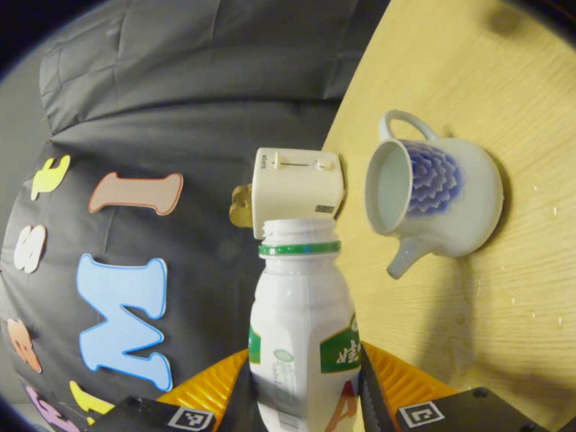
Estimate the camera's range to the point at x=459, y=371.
The depth is 12.2cm.

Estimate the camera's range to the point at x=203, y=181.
The depth is 69.3cm.

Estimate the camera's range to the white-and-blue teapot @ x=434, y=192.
The depth is 13.1cm.

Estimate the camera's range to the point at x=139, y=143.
The depth is 72.5cm.

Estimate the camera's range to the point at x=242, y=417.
The depth is 6.4cm.

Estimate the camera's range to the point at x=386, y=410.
The depth is 5.5cm.

